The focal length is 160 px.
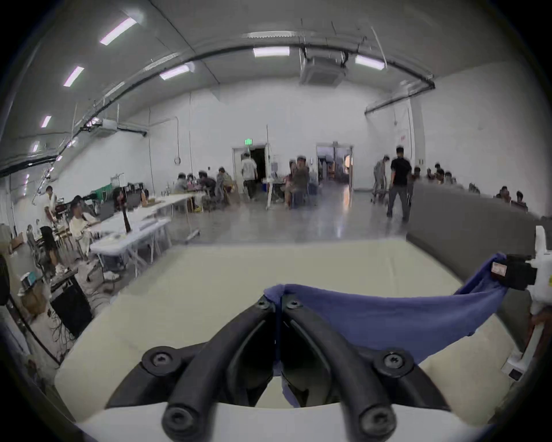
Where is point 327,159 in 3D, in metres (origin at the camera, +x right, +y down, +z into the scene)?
(2.242, -2.709, 6.593)

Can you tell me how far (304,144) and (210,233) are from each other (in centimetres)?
531.7

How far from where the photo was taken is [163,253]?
1.080m

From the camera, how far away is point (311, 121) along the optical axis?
19.278 ft

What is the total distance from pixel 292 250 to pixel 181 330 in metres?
0.831

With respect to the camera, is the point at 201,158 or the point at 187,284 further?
the point at 201,158

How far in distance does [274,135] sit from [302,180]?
11.127 ft

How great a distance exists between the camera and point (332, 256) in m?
0.991

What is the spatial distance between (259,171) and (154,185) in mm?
5353

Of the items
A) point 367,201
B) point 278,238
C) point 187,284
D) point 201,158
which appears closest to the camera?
point 187,284

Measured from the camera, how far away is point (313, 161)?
6401 millimetres

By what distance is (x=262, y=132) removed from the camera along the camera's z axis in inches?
237.86

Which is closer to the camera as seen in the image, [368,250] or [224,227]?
[368,250]

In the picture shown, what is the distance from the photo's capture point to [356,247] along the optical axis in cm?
107.8

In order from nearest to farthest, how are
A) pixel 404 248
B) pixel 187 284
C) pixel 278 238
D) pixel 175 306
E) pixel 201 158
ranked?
pixel 175 306
pixel 187 284
pixel 404 248
pixel 278 238
pixel 201 158

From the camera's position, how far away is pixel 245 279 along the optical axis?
819 millimetres

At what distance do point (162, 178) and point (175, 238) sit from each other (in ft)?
19.348

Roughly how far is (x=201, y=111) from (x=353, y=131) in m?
6.722

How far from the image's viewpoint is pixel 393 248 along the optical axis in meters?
0.987

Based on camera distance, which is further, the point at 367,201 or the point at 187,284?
the point at 367,201

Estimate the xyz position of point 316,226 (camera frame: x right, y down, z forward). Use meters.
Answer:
(0.734, 0.099, 2.948)

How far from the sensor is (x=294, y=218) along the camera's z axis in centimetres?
347.9

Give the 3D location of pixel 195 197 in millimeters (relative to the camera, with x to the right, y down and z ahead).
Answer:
(-2291, -679, 4266)
